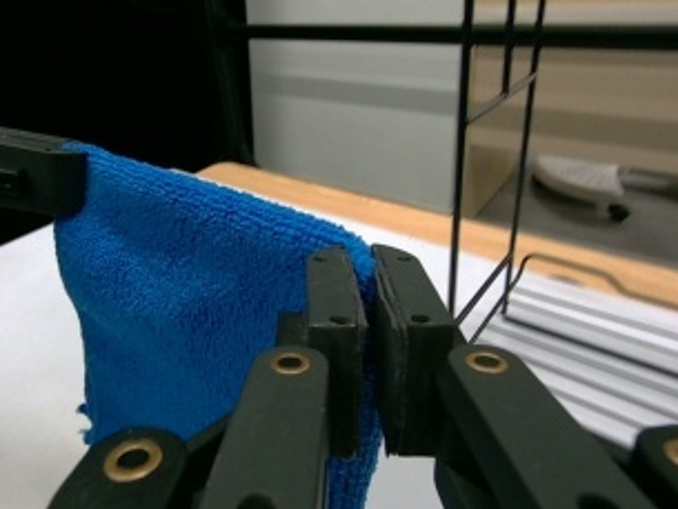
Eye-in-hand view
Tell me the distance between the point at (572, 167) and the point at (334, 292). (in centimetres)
198 cm
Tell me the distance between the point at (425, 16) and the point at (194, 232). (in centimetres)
145 cm
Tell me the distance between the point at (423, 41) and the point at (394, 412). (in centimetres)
120 cm
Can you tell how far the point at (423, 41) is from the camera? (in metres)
1.14 m
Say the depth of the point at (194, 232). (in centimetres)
16 cm
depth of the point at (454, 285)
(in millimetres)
276 mm
